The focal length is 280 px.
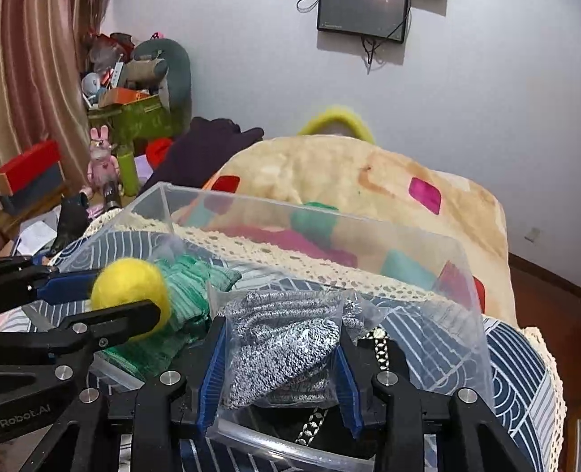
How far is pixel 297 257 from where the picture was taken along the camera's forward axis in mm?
233

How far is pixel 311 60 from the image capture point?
1.178 meters

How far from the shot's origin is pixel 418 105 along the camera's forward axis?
1.124 metres

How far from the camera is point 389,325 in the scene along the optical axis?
20.2 centimetres

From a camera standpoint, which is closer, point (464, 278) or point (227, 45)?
point (464, 278)

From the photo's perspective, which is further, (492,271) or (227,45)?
(227,45)

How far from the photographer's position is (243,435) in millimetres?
76

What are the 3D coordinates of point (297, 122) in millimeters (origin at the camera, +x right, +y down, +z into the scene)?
(42, -615, 1407)

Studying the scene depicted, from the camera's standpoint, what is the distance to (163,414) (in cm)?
5.5

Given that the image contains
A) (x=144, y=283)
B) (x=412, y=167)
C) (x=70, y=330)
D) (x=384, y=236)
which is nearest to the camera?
(x=70, y=330)

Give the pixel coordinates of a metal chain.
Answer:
(313,426)

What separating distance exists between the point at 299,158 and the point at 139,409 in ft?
1.979

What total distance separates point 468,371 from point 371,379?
0.082m

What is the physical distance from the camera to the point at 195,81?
142.3 cm

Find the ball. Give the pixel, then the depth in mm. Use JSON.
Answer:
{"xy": [128, 286], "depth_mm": 120}

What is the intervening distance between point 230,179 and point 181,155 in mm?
179

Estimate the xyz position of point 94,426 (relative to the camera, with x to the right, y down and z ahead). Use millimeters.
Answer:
(-49, 47, 44)

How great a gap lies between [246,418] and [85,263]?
0.483 feet

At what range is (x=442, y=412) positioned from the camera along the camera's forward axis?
0.201 feet
